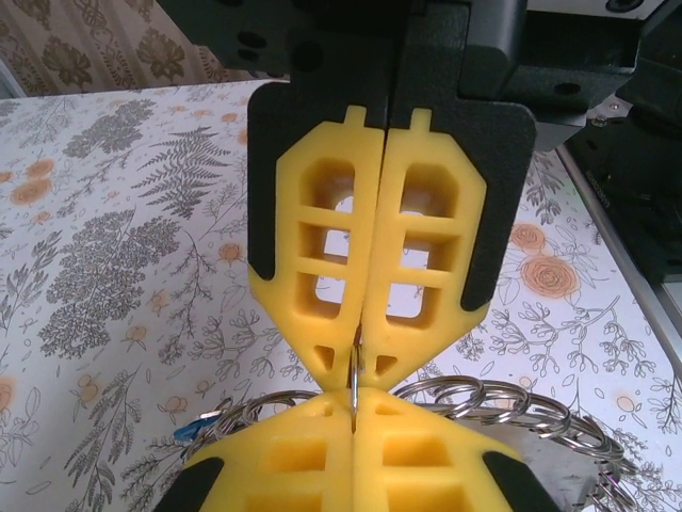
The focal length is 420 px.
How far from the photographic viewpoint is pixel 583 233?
328 mm

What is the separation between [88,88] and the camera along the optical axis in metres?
0.625

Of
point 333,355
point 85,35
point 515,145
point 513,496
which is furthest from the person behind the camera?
point 85,35

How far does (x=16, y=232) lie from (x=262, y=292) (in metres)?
0.416

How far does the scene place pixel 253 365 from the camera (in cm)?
27.5

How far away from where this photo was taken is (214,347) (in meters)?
0.287

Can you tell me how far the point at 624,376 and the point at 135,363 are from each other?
0.315 metres

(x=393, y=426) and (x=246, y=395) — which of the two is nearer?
(x=393, y=426)

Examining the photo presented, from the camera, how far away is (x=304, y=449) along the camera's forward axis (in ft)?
0.235

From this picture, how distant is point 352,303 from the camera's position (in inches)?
3.47

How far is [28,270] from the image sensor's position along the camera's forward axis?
1.150 ft

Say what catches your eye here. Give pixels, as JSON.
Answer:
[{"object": "keyring", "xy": [354, 386]}]

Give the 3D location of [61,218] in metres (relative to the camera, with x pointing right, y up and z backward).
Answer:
(-0.272, 0.037, -0.395)

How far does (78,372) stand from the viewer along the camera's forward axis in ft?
0.923

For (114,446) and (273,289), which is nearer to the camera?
(273,289)

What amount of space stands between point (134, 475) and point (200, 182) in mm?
267

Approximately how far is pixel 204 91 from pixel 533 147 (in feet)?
1.821

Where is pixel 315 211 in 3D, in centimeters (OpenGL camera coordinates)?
(-0.6, 0.9, -8.4)
